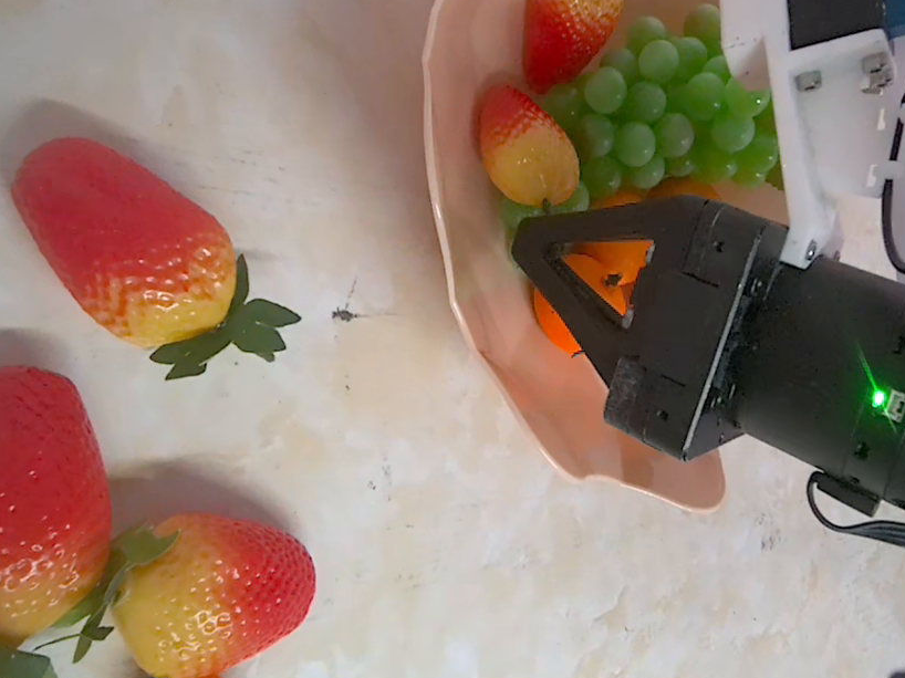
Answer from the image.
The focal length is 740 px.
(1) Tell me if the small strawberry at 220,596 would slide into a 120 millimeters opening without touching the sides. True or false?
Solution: true
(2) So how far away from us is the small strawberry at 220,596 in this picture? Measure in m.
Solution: 0.198 meters
